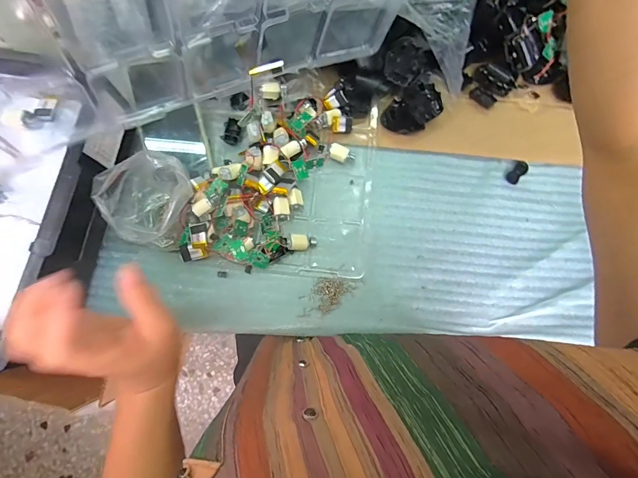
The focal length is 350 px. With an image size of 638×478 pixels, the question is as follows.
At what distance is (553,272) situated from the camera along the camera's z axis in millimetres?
457

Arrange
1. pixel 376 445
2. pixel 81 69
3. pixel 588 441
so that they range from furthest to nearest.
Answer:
1. pixel 81 69
2. pixel 376 445
3. pixel 588 441

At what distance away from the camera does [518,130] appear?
0.519 metres

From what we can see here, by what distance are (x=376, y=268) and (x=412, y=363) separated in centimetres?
21.6

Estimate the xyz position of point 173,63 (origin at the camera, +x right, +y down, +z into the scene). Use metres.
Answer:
(-0.188, -0.228, 0.452)

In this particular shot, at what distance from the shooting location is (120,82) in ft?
1.452

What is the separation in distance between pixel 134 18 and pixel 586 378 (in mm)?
556

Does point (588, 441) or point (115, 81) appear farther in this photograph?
point (115, 81)

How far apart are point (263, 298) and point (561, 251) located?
15.56 inches

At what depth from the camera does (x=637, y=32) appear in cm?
22.2

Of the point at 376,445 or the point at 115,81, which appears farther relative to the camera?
the point at 115,81

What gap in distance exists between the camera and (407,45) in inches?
18.28

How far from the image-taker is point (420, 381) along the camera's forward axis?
0.773 ft

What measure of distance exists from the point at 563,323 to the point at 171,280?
500mm

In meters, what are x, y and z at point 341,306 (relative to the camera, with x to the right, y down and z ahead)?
(0.029, 0.087, 0.450)

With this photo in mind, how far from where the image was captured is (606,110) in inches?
9.64

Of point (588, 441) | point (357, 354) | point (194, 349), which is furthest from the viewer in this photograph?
point (194, 349)

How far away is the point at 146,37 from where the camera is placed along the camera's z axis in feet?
1.424

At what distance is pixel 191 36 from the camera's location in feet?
1.439

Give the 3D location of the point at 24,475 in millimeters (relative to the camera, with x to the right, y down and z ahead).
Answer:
(-869, 698, 1031)

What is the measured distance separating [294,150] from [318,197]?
70 millimetres

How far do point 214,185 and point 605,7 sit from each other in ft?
1.291

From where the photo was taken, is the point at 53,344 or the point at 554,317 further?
the point at 554,317
